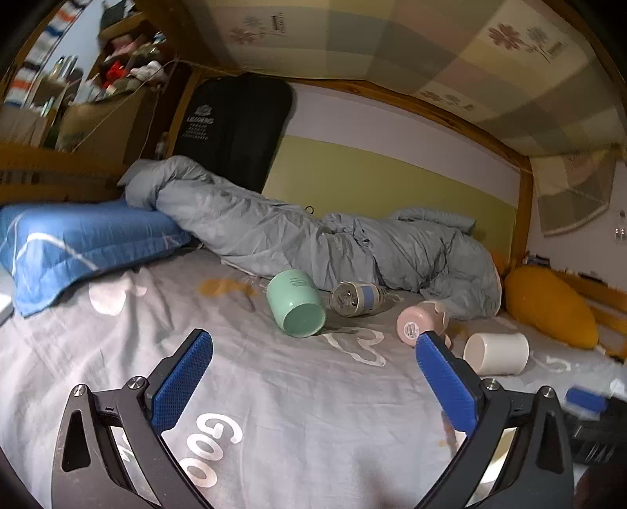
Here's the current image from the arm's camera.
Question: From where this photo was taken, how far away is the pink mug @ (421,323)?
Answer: 393 mm

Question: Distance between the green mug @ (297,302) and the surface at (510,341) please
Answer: 373 mm

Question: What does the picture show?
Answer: A gripper with blue pads reaches over a bed where several cups lie on a grey sheet, with bedding and pillows around them.

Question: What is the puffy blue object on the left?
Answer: It is a pillow.

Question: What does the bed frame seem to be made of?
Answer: Wood

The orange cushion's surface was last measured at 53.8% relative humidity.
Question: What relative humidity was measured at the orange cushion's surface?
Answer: It was measured at 53.8% relative humidity.

